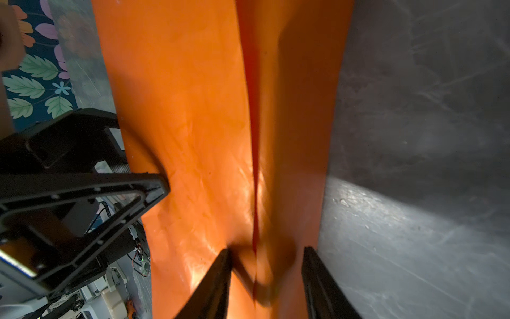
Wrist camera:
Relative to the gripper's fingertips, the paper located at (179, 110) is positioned 0.042 m left, 0.066 m up and 0.026 m forward.
